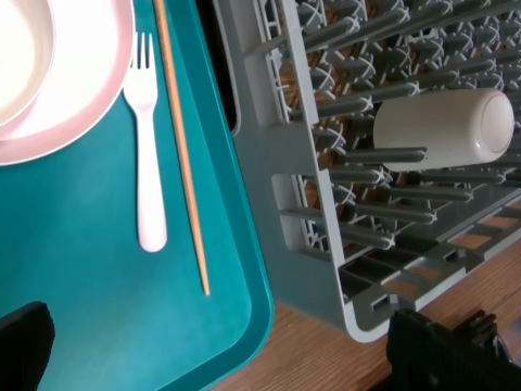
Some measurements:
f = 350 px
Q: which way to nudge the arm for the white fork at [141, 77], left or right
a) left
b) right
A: a
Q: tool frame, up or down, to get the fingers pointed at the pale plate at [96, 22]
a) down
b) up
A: b
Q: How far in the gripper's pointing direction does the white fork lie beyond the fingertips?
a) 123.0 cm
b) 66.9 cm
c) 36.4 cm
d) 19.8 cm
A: d
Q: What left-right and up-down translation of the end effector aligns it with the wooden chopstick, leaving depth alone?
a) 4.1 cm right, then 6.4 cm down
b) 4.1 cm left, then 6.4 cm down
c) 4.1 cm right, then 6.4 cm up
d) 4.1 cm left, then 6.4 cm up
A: d
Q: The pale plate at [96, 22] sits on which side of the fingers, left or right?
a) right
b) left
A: b
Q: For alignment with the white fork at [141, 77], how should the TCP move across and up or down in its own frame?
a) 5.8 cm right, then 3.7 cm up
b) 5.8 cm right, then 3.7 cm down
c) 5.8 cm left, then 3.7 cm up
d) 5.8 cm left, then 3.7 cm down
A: c
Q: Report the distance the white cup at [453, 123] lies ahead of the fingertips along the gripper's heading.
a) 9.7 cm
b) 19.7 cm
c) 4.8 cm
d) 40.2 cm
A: b
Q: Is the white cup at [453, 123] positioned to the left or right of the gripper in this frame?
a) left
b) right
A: b
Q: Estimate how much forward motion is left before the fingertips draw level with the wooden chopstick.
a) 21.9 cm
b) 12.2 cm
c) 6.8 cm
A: a
